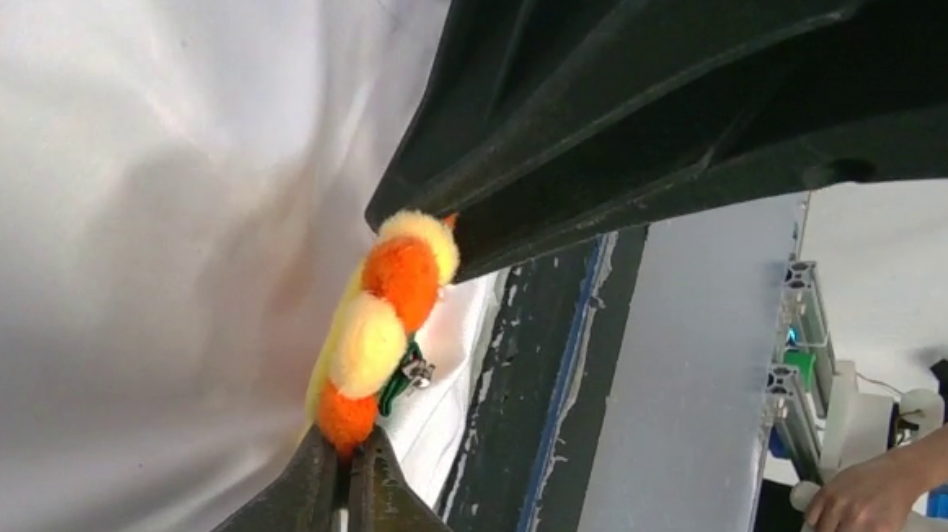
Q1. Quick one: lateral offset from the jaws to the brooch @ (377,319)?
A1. 0.5 cm right

